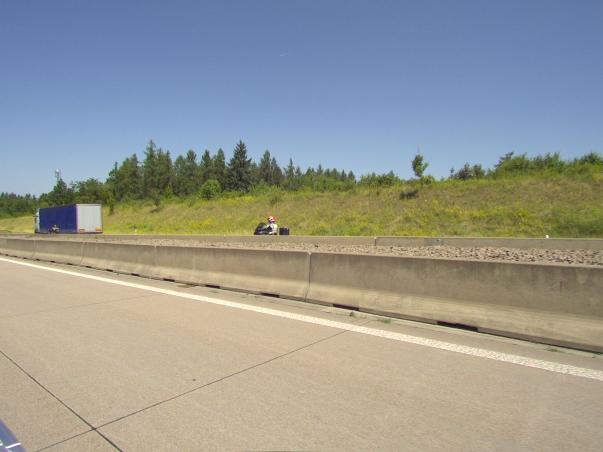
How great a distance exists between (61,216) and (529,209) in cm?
4438

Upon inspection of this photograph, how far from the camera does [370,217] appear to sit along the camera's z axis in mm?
34965

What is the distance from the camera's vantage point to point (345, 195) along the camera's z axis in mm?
41267

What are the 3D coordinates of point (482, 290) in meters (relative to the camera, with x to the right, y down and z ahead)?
(2.68, 0.92, 5.72)

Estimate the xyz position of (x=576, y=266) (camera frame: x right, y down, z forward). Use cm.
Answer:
(350, 50, 500)

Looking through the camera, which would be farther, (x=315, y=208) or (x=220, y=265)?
(x=315, y=208)

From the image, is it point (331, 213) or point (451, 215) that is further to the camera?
point (331, 213)

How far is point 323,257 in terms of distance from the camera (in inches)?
299

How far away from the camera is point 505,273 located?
551cm

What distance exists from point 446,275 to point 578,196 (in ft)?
88.1

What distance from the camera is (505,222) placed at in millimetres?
27482

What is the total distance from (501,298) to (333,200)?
35959 millimetres

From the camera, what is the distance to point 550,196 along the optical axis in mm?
28293

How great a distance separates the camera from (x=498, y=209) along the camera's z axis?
28.7m

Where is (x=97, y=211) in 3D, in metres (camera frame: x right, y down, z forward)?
(-20.58, -1.39, 36.81)

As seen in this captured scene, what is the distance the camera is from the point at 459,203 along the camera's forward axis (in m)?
31.7

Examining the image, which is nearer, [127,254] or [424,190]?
[127,254]

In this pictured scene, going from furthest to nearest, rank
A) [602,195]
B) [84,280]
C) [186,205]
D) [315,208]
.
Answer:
[186,205], [315,208], [602,195], [84,280]

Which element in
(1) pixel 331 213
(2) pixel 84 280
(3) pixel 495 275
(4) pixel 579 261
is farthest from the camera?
(1) pixel 331 213

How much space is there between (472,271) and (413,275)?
3.02 feet

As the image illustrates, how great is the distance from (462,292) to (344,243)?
4.65m

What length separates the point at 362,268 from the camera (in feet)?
23.0

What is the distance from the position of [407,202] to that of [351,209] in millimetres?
5709
